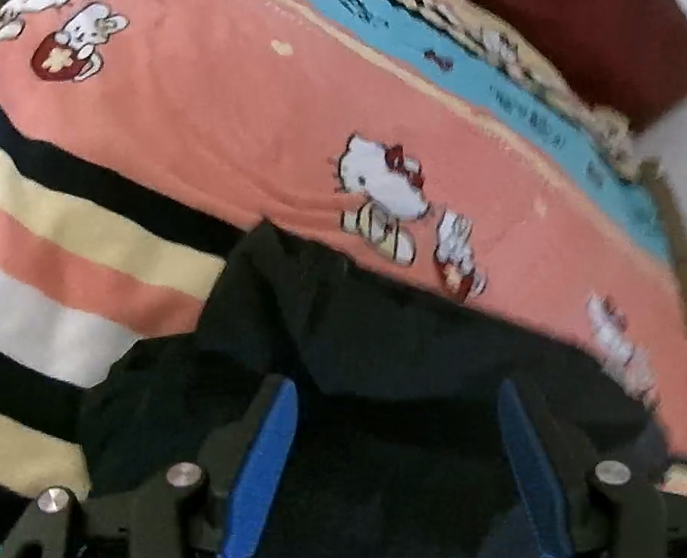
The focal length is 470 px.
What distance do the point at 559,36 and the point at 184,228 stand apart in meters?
1.34

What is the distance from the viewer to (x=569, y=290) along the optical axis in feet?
2.39

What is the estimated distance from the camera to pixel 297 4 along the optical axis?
67.3 cm

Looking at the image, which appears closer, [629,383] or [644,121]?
[629,383]

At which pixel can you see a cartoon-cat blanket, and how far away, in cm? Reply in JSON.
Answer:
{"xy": [178, 108], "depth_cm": 42.3}

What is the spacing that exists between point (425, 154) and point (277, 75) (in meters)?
0.24

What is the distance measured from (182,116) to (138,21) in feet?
0.54

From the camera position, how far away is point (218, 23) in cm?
52.3

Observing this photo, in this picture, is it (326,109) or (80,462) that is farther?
(326,109)

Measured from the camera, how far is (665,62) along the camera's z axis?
1168mm

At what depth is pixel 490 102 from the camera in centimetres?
89.2

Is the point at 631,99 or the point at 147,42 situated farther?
the point at 631,99

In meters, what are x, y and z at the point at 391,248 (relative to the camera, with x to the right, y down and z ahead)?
(0.054, -0.034, 0.523)

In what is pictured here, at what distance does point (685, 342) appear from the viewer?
898mm

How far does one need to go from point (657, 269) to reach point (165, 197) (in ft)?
3.79

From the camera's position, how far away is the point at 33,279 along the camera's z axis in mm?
277

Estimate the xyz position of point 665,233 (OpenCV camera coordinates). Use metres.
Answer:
(0.931, -0.128, 1.118)

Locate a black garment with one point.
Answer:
(405,328)

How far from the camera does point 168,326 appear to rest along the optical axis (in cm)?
32.1
